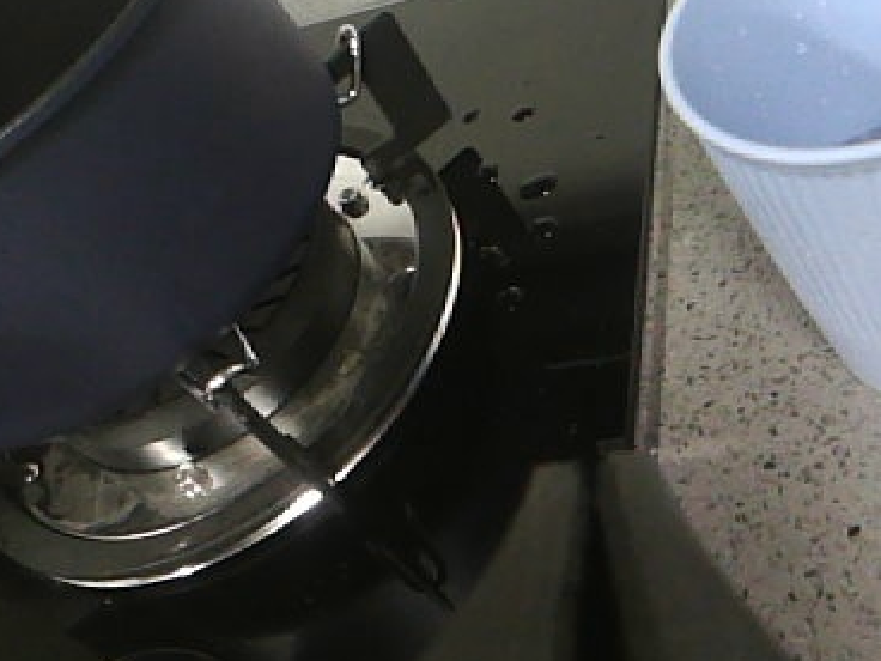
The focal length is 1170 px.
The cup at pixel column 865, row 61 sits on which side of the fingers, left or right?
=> right
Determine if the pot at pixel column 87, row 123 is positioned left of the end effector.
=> yes
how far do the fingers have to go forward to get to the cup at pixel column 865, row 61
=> 18.6 cm
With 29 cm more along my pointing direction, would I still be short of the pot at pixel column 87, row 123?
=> no
